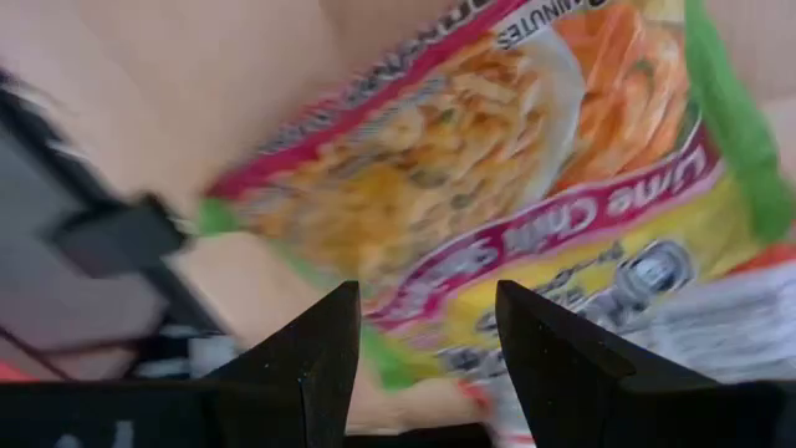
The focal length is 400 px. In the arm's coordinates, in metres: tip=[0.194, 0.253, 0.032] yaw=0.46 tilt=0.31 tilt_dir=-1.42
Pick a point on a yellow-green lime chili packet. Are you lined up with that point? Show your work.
Yellow-green lime chili packet: pixel (499, 187)
Going straight down, the gripper lands at: (434, 253)
Offset right in the image ≈ 0.016 m
Offset up in the image ≈ 0.023 m
Image right, in the arm's axes = (cos(yaw), sin(yaw)) = (cos(0.46), sin(0.46)) = (0.896, 0.444)
Image up, in the arm's axes = (-sin(yaw), cos(yaw)) = (-0.444, 0.896)
Move = offset right × image right + offset up × image up = 0.016 × (0.896, 0.444) + 0.023 × (-0.444, 0.896) = (0.004, 0.028) m
New position = tip + move = (0.194, 0.253) + (0.004, 0.028) = (0.198, 0.281) m
Length of the move = √(0.004² + 0.028²) = 0.028 m
Lined up (within 0.02 m)? 0.028 ≥ 0.02, so no
